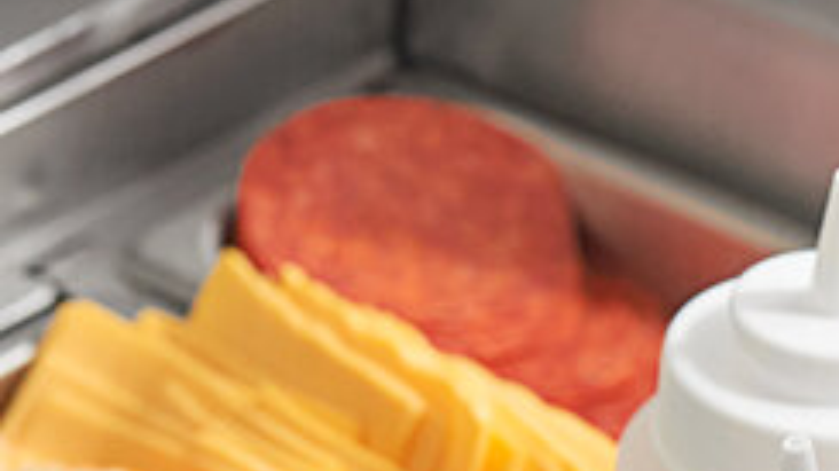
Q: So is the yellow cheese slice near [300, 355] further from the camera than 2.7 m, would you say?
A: nope
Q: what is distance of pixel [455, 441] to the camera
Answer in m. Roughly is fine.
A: 1.3 m
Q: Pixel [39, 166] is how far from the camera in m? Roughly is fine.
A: 1.4 m
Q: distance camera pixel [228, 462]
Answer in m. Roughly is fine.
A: 1.3 m
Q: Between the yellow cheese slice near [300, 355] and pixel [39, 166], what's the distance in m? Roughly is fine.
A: 0.1 m
